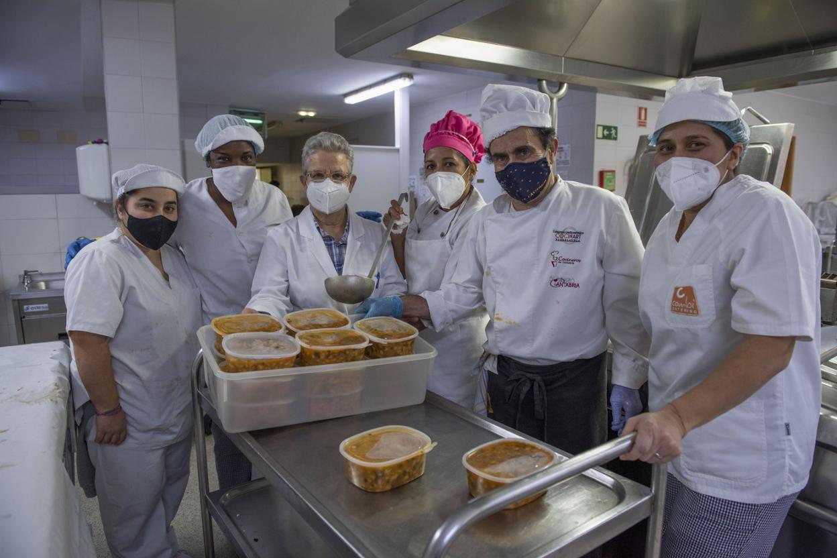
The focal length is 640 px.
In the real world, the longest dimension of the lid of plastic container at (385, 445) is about 0.2 m.
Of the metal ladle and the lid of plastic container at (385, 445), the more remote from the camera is the metal ladle.
